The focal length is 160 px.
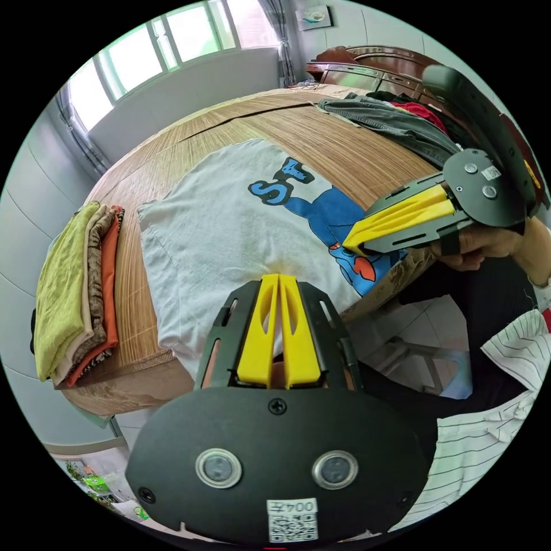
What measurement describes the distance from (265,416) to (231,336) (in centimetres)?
4.3

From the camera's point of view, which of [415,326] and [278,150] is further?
[415,326]

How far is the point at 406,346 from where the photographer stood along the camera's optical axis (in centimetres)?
70.1

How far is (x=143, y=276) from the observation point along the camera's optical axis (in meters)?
0.275

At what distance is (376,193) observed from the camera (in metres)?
0.287

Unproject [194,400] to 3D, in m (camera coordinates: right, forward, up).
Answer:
(-0.030, 0.045, -0.043)

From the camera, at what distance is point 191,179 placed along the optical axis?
1.100 ft

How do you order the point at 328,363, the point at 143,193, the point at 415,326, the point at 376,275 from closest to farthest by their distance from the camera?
the point at 328,363, the point at 376,275, the point at 143,193, the point at 415,326

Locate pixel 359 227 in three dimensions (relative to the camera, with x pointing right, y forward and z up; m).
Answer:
(0.105, 0.186, 0.069)

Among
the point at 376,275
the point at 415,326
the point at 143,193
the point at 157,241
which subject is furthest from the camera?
the point at 415,326

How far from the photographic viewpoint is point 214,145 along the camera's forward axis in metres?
0.473

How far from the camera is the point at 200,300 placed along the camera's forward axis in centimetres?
21.2

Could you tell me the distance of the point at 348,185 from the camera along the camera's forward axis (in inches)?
11.88

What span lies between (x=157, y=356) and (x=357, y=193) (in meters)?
0.491

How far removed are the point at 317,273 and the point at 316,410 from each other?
187mm

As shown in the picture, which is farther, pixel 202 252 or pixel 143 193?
pixel 143 193

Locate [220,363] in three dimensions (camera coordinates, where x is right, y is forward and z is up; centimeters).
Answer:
(-2.5, 6.4, -3.7)

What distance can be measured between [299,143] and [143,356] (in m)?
0.676

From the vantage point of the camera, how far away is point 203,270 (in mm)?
234

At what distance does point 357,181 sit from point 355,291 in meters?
0.277

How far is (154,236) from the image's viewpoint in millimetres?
274

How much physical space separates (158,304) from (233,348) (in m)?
0.226

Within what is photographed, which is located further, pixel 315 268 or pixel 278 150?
pixel 278 150
